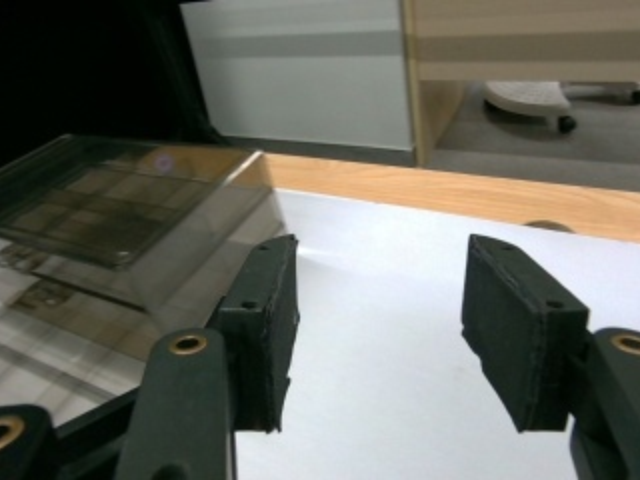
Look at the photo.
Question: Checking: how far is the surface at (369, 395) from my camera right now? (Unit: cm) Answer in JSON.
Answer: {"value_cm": 25.9}

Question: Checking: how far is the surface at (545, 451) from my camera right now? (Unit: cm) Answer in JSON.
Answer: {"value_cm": 21.3}

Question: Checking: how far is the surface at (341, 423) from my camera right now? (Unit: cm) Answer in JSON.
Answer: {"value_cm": 24.9}

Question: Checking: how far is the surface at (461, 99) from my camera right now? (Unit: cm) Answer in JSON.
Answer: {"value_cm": 182.7}

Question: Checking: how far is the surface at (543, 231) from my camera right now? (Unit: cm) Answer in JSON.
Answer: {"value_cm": 33.2}

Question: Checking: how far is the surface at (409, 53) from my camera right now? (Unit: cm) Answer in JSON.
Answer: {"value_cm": 130.0}

